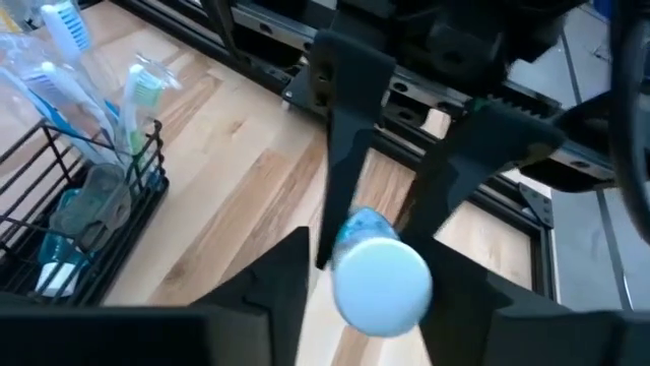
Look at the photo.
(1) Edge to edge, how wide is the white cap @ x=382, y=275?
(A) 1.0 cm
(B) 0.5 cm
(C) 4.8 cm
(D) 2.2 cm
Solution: D
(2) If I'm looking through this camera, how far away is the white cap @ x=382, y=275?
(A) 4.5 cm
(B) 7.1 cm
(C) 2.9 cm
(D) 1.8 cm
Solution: B
